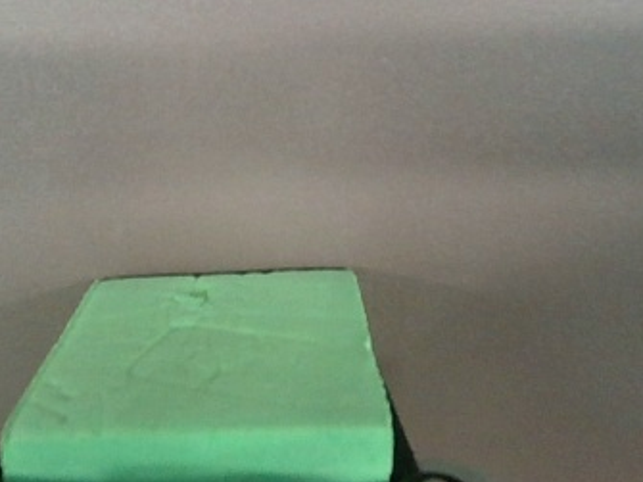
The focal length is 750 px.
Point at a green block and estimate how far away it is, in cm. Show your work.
Position in the image: (198, 438)
Endpoints: (2, 441), (392, 441)
Apparent size = 392 − 2 = 390 px
Real size ≈ 5.7 cm
Distance from the camera = focal length × real size ÷ apparent size = 750 × 5.7 ÷ 390 = 11.0 cm
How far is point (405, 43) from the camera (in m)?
0.152
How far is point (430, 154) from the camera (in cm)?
15.8
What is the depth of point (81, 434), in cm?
10.9
